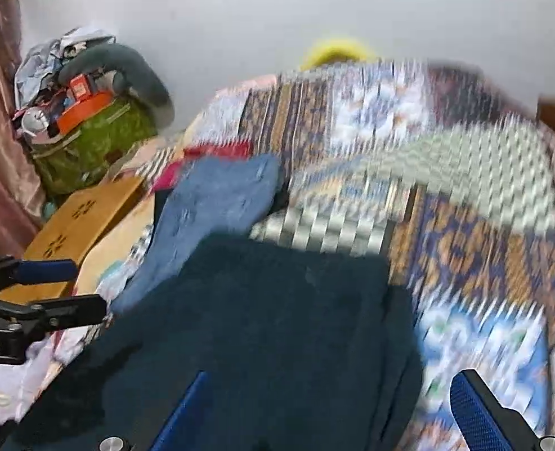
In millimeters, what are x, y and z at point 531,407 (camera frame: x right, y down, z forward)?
(197, 136, 190)

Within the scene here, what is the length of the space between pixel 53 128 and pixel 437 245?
5.732 feet

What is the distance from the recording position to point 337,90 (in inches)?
27.57

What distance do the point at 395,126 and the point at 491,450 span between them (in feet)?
1.871

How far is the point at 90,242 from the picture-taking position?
0.693m

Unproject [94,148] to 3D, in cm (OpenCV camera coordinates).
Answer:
(-84.4, -37.9, 142.7)

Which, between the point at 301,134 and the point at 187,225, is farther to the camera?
the point at 301,134

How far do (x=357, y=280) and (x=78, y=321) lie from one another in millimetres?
184

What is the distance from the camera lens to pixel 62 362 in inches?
16.22

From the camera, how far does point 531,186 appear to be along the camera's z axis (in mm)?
355

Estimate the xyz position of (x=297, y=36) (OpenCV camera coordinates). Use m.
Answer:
(0.056, -0.821, 1.352)

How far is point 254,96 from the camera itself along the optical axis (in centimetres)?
76.1

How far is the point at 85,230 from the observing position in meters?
0.747

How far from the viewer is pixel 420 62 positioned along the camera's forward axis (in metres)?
0.629

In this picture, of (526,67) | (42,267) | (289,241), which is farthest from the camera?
(526,67)

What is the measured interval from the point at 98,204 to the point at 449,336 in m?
0.859

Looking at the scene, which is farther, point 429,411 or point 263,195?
point 263,195

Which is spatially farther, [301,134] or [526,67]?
[526,67]

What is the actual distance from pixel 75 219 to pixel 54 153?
3.153 feet

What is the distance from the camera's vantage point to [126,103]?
62.48 inches

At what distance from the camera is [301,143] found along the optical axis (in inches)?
25.83

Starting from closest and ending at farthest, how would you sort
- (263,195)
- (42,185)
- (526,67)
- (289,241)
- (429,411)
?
1. (429,411)
2. (289,241)
3. (263,195)
4. (526,67)
5. (42,185)

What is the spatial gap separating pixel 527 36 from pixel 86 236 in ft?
5.450
